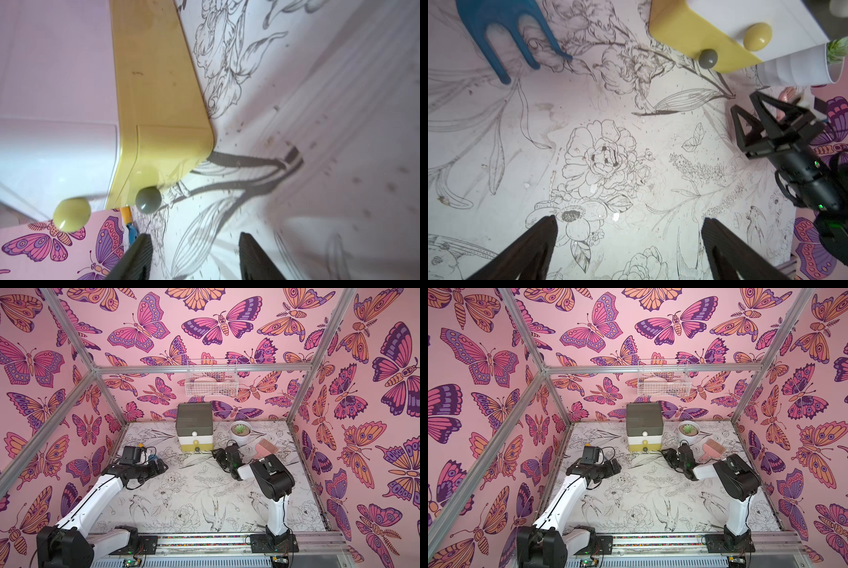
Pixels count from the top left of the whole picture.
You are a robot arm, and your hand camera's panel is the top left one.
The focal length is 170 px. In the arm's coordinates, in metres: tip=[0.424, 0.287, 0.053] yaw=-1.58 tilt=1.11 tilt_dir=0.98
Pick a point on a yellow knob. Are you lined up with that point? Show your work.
Yellow knob: pixel (70, 213)
Spot straight below the gripper: (248, 229)
Offset right in the picture: about -0.102 m
Offset up in the picture: about -0.002 m
Picture right, in the arm's axes = (cos(yaw), sin(yaw)) = (cos(-1.58), sin(-1.58)) = (-0.009, -1.000)
Picture up, in the arm's axes = (-sin(yaw), cos(yaw)) = (1.000, -0.009)
Move = offset right * picture right + offset up * picture up = -0.102 * (-0.009, -1.000) + (-0.002) * (1.000, -0.009) = (-0.001, 0.102) m
Goal = tip + move = (0.424, 0.287) + (-0.001, 0.102) = (0.423, 0.389) m
Length of the move = sqrt((-0.001)^2 + 0.102^2) = 0.102 m
Lined up (within 0.02 m)? 0.102 >= 0.02, so no
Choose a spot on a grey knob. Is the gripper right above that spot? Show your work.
Grey knob: pixel (147, 200)
Spot straight below the gripper: (248, 229)
Offset right in the picture: about -0.098 m
Offset up in the picture: about 0.003 m
Picture right, in the arm's axes = (cos(yaw), sin(yaw)) = (cos(-1.58), sin(-1.58)) = (-0.009, -1.000)
Picture up, in the arm's axes = (-sin(yaw), cos(yaw)) = (1.000, -0.009)
Move = offset right * picture right + offset up * picture up = -0.098 * (-0.009, -1.000) + 0.003 * (1.000, -0.009) = (0.004, 0.098) m
Goal = tip + move = (0.424, 0.287) + (0.004, 0.098) = (0.428, 0.385) m
Length of the move = sqrt(0.004^2 + 0.098^2) = 0.098 m
Lined up (within 0.02 m)? 0.098 >= 0.02, so no
